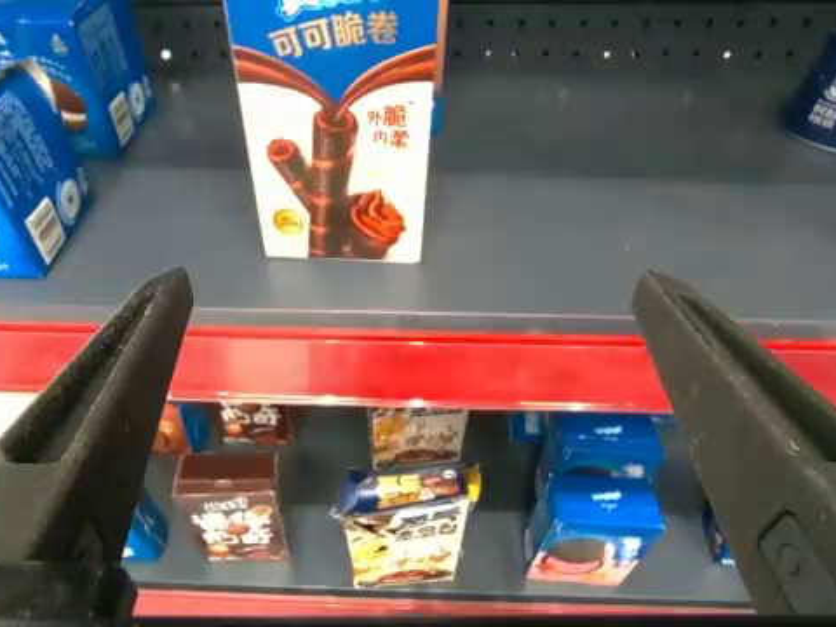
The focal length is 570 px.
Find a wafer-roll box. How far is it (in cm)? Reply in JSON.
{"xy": [338, 58], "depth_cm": 22.0}
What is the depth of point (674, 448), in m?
0.646
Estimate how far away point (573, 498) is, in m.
0.488
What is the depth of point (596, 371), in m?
0.255
